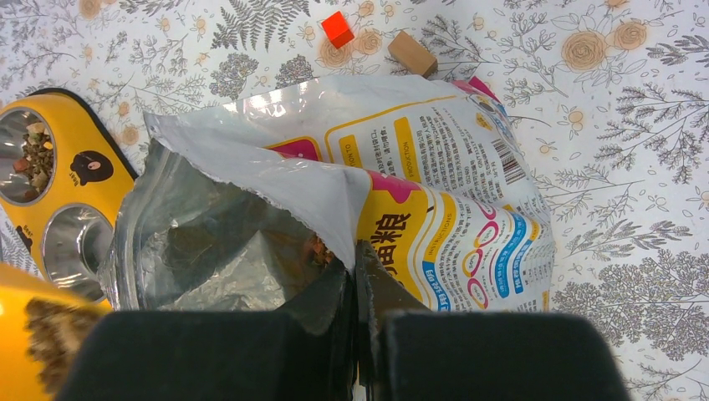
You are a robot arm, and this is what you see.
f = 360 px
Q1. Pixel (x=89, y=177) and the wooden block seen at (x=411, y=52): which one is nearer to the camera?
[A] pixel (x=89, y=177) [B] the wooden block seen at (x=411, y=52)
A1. B

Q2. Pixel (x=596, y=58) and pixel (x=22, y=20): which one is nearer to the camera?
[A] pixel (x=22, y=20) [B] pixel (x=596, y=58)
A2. B

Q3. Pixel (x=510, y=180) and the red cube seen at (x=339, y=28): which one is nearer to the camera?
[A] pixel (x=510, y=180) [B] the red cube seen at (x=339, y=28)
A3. A

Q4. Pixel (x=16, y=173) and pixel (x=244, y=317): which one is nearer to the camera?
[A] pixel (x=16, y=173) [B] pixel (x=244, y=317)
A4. B

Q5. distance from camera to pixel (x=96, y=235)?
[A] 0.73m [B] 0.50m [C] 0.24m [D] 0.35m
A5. B

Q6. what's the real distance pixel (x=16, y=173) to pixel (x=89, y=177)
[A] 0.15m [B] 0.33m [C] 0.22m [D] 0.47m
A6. A

